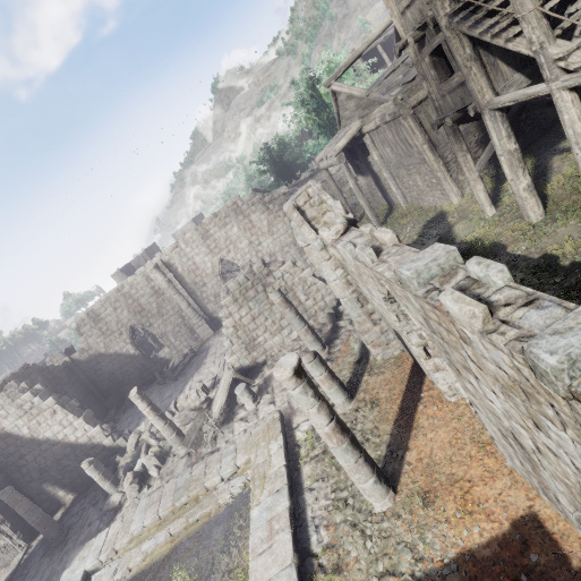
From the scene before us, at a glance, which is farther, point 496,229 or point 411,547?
point 496,229

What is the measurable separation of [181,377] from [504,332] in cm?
2195

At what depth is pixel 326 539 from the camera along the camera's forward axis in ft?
27.0

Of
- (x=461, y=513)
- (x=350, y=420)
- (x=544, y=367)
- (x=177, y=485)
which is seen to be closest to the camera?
(x=544, y=367)

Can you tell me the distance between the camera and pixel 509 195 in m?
14.5

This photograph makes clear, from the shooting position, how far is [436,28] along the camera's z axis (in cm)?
1044

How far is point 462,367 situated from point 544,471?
1.58m

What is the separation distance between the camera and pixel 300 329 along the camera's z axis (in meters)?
14.1

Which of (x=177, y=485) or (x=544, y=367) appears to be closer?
(x=544, y=367)

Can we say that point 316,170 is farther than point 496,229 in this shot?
Yes

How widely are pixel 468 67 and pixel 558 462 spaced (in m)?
10.1

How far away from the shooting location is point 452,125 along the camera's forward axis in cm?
1268

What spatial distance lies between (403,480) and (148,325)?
875 inches

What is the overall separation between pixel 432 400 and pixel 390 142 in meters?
14.1

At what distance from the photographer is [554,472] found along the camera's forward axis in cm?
481

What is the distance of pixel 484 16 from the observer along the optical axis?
9791mm

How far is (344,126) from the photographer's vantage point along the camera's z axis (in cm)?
2284

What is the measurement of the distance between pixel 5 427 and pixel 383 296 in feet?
62.9

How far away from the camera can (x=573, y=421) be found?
3.30m

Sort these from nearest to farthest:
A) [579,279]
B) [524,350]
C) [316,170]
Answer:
[524,350] < [579,279] < [316,170]

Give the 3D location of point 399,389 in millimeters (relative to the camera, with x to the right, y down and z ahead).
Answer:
(2937, 2664, 10337)

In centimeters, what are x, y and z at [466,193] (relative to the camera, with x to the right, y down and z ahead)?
(807, -457, 1713)

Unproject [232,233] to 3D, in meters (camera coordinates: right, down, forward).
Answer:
(-4.14, -4.05, 25.16)
